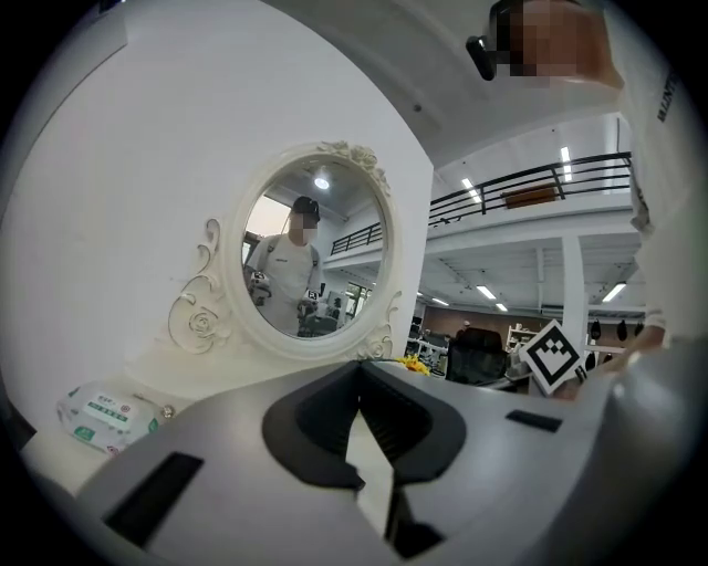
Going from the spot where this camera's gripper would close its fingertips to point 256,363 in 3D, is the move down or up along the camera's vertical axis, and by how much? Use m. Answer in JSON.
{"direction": "down", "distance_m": 0.144}

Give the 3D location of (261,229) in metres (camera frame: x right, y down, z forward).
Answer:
(-0.240, -0.133, 0.378)

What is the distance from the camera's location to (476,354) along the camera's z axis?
1.131 metres

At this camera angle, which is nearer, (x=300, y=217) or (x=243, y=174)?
(x=243, y=174)

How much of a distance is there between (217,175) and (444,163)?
15.846 feet

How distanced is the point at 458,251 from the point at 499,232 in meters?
0.772

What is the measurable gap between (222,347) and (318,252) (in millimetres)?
349

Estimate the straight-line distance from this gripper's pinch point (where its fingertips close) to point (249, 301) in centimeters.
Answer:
35.6

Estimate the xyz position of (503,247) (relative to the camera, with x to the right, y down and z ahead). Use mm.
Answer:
(2160, -518, 1966)

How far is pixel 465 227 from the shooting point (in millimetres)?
2342

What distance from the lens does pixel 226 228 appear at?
30.7 centimetres

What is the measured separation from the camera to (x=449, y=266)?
3649 mm

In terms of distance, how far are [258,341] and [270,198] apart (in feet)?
1.185

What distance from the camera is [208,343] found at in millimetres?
288

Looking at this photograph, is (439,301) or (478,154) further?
(439,301)

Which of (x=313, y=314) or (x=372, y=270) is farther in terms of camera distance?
(x=372, y=270)

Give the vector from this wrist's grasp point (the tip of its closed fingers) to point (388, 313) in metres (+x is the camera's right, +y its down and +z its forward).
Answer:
(0.105, 0.057, 0.468)

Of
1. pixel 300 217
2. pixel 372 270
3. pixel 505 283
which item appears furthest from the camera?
pixel 505 283

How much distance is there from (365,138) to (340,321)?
2.264 feet

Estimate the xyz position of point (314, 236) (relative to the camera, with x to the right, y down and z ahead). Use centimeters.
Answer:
(-12.3, -13.5, 46.9)

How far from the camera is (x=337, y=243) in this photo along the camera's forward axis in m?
0.512

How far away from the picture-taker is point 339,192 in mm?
507

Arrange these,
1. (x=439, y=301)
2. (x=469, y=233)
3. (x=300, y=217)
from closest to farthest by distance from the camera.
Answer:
(x=300, y=217)
(x=469, y=233)
(x=439, y=301)

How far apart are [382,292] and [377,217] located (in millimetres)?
279

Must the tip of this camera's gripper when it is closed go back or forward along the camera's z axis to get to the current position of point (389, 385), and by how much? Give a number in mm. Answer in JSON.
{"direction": "back", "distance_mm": 34}

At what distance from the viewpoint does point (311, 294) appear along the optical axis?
1.515ft

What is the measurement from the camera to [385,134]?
610 mm
